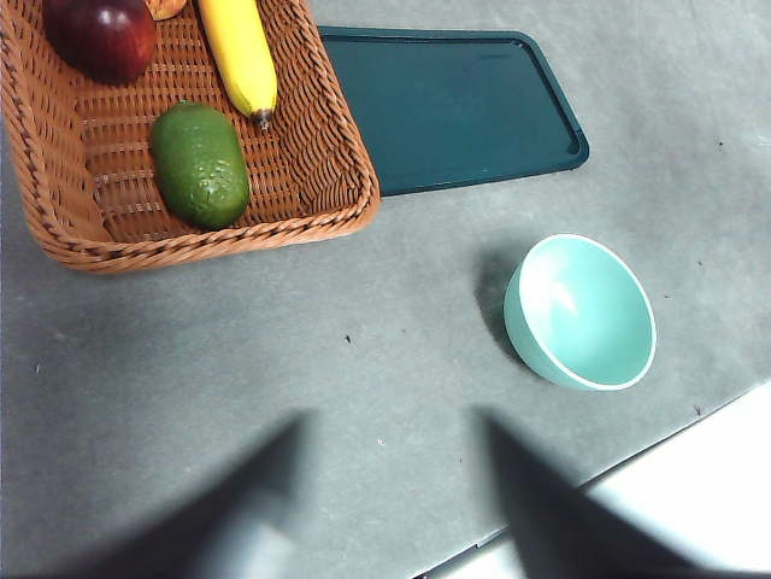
Getting the banana near (239,51) to the dark red fruit near (103,34) means moving it which way on screen, right or left?
=> left
Which direction should the gripper move sideways to give the avocado near (201,164) a wide berth?
=> right
If the banana near (239,51) were picked up and set down at the dark tray near (452,107), which way would it have moved across the image: left or right?
=> right
For reaching the avocado near (201,164), does the banana near (239,51) go up or down in the picture?
=> down
depth relative to the camera, the dark tray near (452,107) vs the dark red fruit near (103,34): farther or closer?
=> farther
gripper goes 700 millimeters forward, fingertips past the banana near (239,51)?
=> yep
The avocado near (201,164) remains still. In the picture, must the dark red fruit near (103,34) travel down or up to get to it?
=> down
With the camera as the reference point, is the avocado near (201,164) closer or farther than the dark tray near (452,107)?
=> closer
